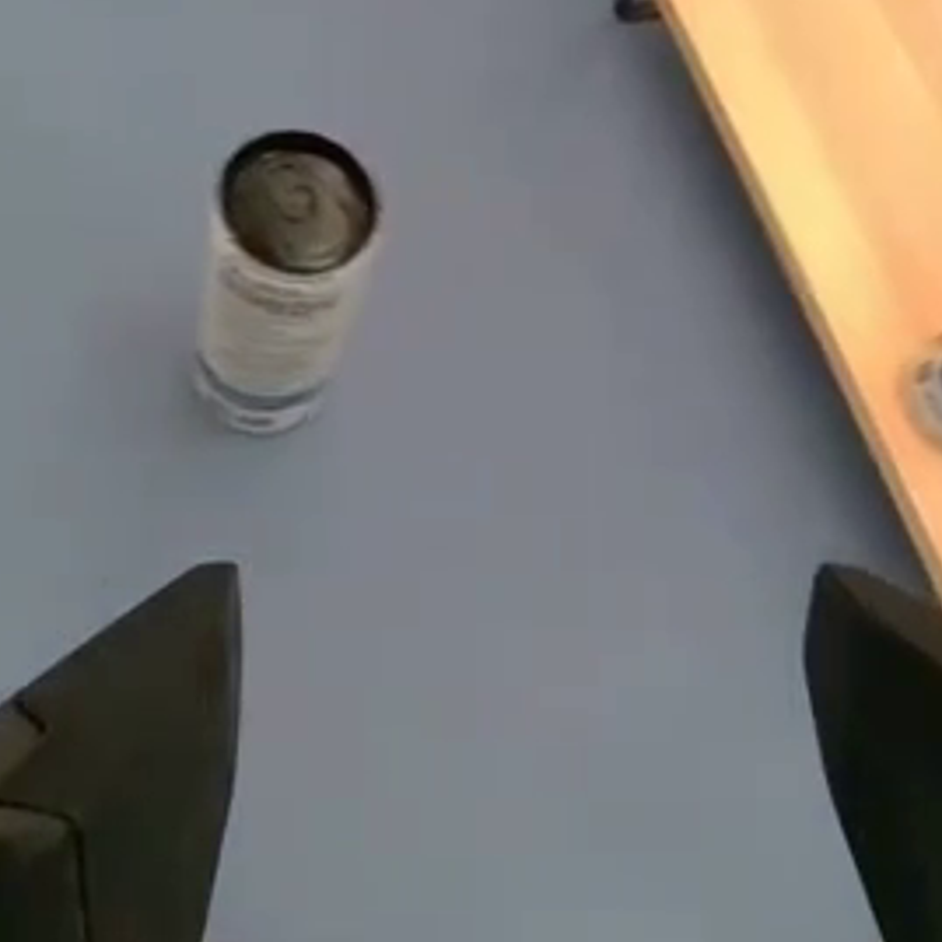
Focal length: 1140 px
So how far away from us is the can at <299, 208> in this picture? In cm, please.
It's roughly 37.2 centimeters from the lens.

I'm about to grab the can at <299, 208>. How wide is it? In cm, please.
Maybe 5.2 centimeters.

